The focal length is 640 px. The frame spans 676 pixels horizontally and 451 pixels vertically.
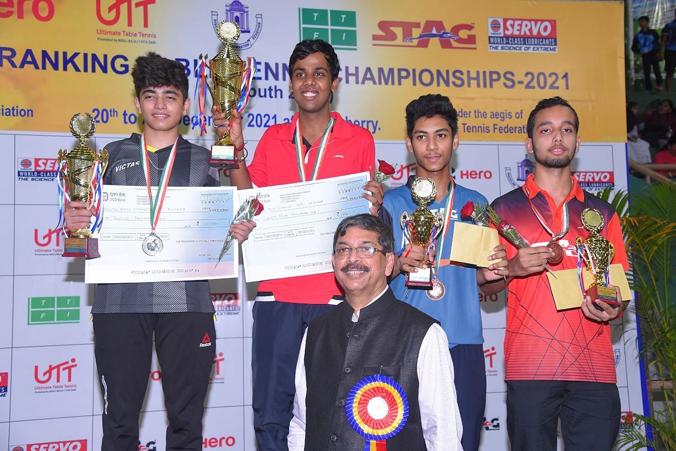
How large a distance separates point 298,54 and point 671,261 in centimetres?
354

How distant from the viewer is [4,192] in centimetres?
438

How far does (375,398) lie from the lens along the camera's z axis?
7.24ft

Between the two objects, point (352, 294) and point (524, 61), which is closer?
point (352, 294)

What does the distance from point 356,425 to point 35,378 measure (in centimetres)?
300

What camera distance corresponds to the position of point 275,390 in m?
3.05

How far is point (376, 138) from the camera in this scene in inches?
195

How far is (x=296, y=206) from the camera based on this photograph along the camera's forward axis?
10.6ft

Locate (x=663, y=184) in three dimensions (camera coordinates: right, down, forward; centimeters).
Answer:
(253, -31, 494)

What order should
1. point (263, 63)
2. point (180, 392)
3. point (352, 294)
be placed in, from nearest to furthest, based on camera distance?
point (352, 294), point (180, 392), point (263, 63)

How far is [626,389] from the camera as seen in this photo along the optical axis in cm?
506

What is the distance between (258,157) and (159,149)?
55 cm

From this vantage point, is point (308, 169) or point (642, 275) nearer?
point (308, 169)

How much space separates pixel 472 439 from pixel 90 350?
2836 mm

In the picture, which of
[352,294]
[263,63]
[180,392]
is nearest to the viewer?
[352,294]

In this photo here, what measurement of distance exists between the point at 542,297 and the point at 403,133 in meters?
2.28

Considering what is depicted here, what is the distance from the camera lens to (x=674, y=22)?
395 inches

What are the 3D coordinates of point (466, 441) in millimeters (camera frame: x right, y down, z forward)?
(585, 983, 2893)

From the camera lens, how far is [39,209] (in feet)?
14.6

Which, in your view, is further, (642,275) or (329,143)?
(642,275)

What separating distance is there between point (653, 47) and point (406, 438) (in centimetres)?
1020

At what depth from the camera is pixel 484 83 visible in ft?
16.9

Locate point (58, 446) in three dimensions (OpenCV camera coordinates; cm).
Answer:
(-191, 151, 435)
